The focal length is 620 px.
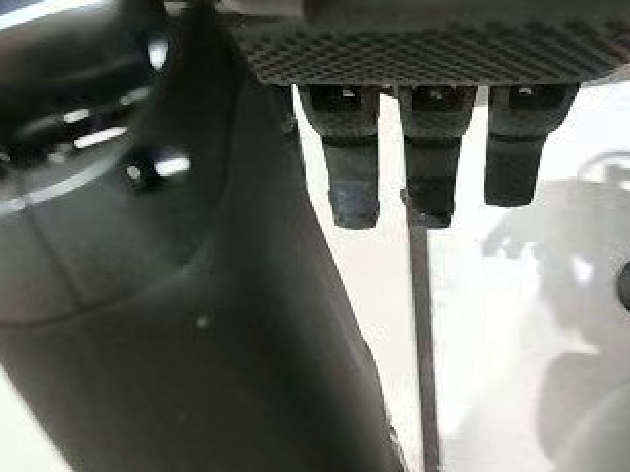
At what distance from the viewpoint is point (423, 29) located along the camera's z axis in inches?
2.82

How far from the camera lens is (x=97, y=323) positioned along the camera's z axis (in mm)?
55

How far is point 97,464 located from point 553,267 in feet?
2.150

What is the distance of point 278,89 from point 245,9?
4.4 cm

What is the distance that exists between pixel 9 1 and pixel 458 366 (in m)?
0.701

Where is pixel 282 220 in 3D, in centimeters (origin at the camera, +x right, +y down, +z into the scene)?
(-0.3, -0.1, 6.3)

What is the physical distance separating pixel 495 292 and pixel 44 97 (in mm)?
674

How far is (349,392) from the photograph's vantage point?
6.9cm

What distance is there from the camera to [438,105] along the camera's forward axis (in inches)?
5.91

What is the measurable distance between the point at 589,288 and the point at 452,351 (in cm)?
17.3

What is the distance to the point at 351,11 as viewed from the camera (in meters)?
0.065

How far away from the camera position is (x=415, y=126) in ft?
0.530

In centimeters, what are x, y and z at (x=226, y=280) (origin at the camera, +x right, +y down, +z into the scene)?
(-0.8, 0.4, 5.6)

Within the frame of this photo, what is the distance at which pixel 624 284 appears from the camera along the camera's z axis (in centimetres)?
61.2

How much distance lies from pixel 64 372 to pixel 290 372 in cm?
2.1

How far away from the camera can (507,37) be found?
7.3cm

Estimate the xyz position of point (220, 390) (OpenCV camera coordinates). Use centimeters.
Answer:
(-0.9, 1.5, 5.9)

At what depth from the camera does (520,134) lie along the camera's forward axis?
5.91 inches
